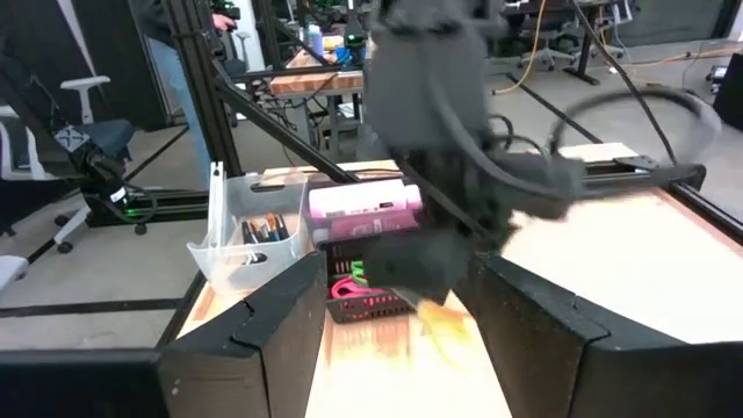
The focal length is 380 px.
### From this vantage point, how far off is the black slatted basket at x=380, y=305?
16.9 inches

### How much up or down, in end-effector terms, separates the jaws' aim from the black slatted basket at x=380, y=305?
7.9 inches down

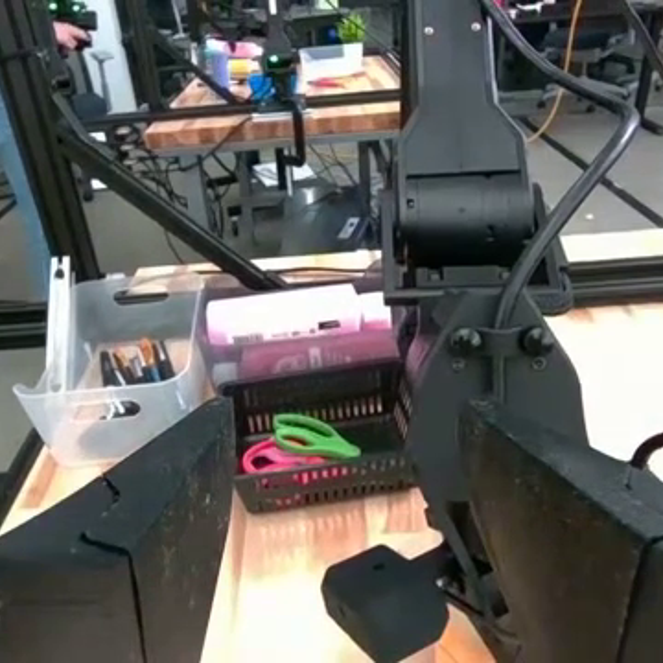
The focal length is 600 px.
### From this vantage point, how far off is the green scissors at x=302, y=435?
18.9 inches

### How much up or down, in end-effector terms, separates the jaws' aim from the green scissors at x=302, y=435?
7.6 inches down

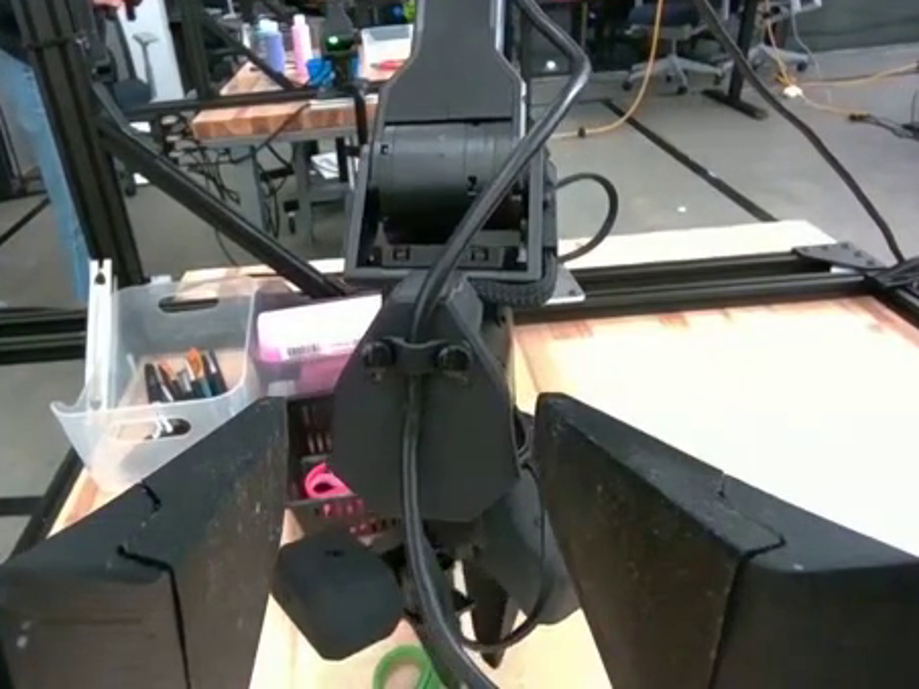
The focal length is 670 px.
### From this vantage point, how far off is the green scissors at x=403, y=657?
14.4 inches

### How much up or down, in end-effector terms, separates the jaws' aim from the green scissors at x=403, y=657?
9.8 inches down

